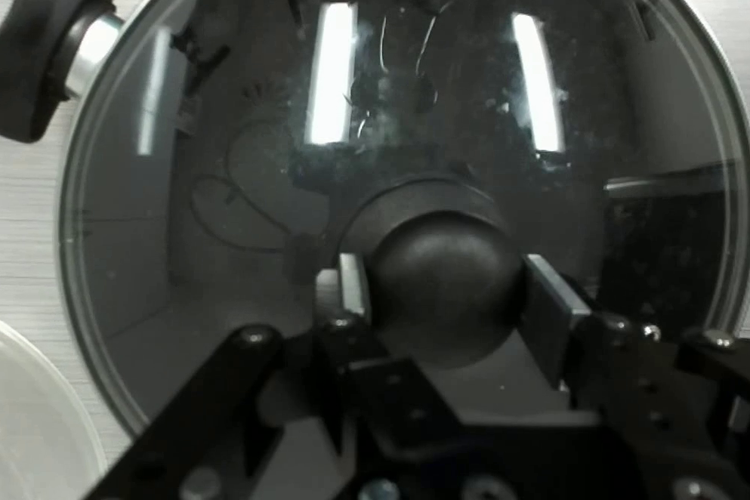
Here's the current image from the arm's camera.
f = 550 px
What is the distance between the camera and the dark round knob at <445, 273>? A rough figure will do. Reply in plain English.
Estimated at 6 in.
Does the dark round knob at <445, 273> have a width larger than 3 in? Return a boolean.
False
